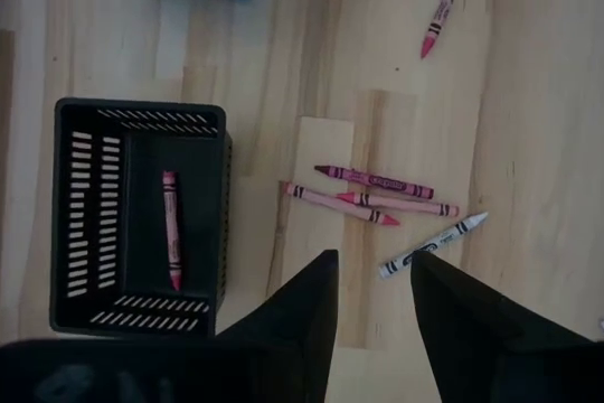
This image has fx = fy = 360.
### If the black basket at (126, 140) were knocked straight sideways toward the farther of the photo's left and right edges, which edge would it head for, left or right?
right

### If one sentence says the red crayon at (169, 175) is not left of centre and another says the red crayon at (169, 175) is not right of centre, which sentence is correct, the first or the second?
the second

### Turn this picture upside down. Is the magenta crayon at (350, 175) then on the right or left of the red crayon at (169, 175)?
left

